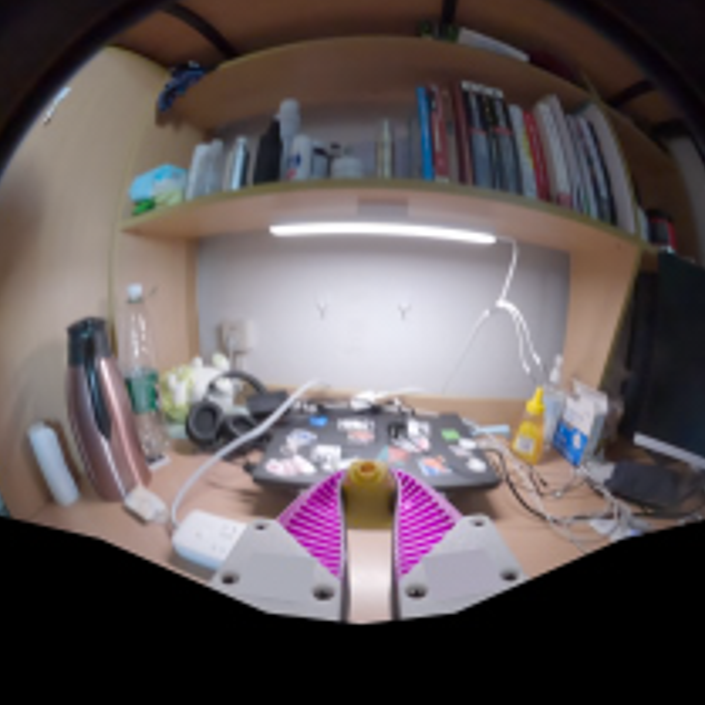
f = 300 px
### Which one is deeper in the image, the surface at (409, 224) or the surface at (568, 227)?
surface at (409, 224)

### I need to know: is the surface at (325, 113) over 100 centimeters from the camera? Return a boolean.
false

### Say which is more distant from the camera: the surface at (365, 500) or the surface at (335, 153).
surface at (335, 153)

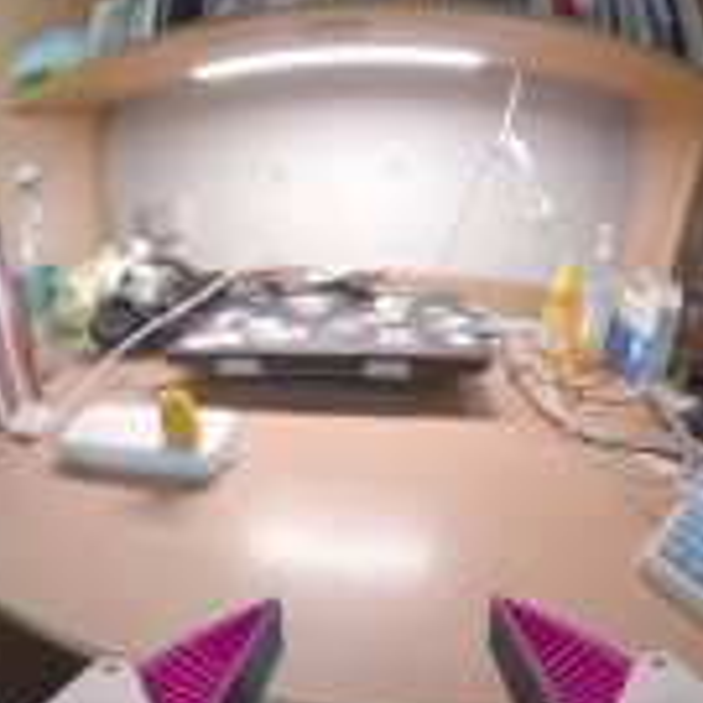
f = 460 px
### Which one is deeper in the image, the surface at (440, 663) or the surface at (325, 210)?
surface at (325, 210)

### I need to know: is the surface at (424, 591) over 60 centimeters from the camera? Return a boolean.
false

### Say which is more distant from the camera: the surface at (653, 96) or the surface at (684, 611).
surface at (653, 96)

